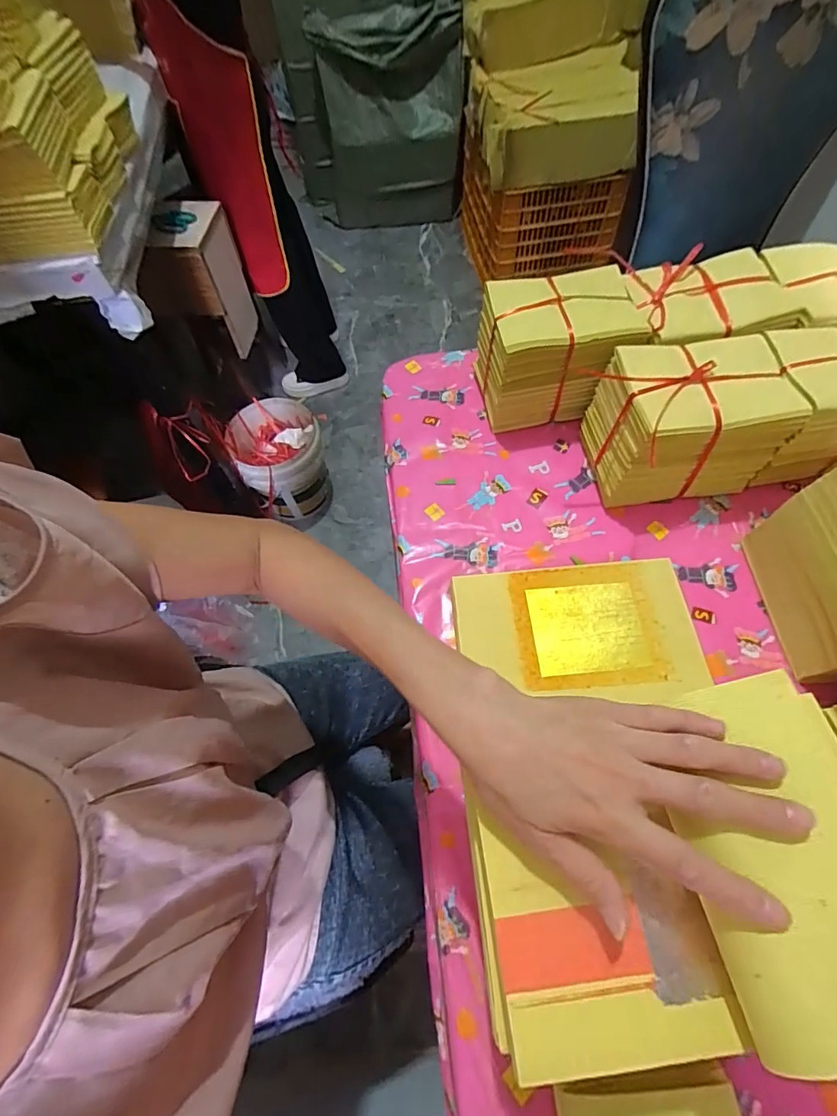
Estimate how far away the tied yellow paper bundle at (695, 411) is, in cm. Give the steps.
Edge pixels: (584, 414), (812, 414)
Physical size ≈ 25.5 cm
Apparent size = 812 − 584 = 228 px
Focal length ≈ 480 px
Distance = focal length × physical size / apparent size = 480 × 25.5 / 228 = 53.7 cm
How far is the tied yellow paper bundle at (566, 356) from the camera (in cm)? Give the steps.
Edge pixels: (478, 335), (652, 335)
Physical size ≈ 21.6 cm
Apparent size = 652 − 478 = 174 px
Distance = focal length × physical size / apparent size = 480 × 21.6 / 174 = 59.6 cm
